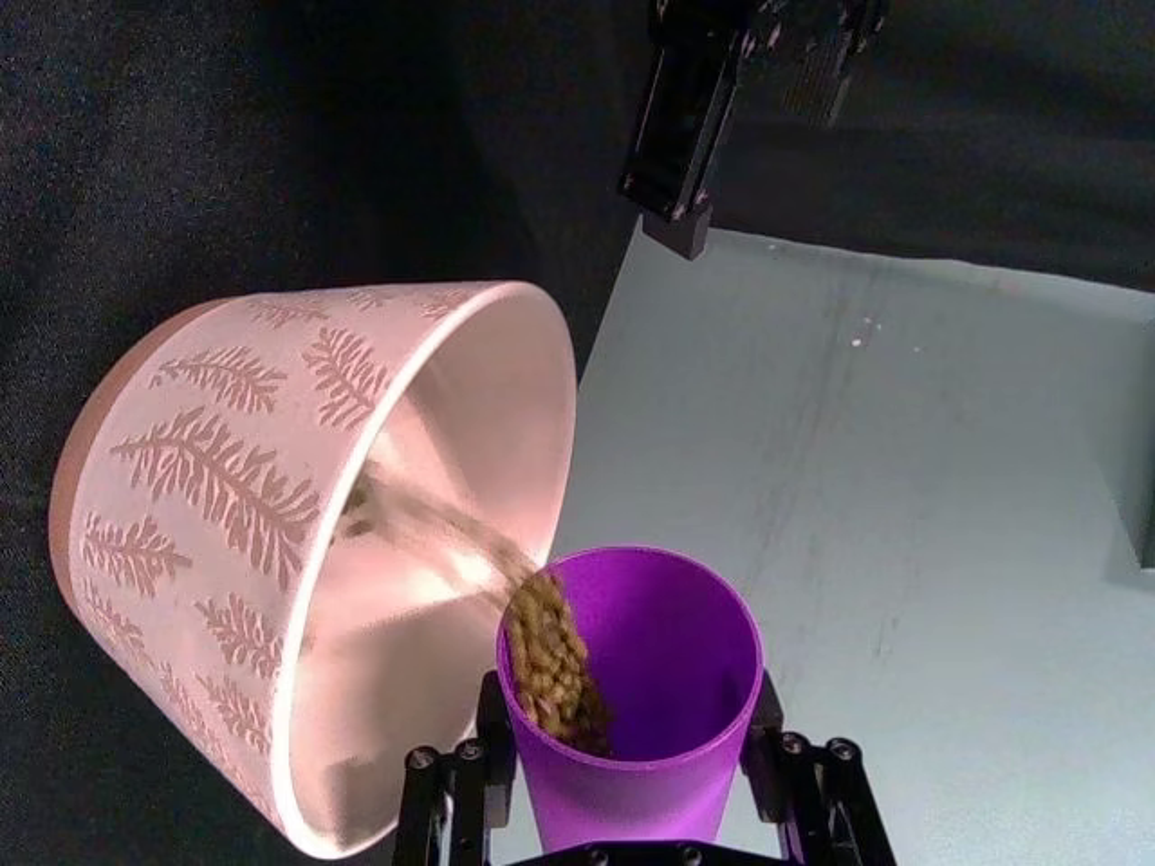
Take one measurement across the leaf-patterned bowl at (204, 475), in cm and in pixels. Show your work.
True size ≈ 10.0 cm
Opposite edges: (195, 743), (405, 286)
Size in the image = √((405 - 195)² + (743 - 286)²) = 503 px
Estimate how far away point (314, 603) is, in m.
0.220
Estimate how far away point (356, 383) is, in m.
0.124
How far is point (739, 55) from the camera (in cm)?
16.2
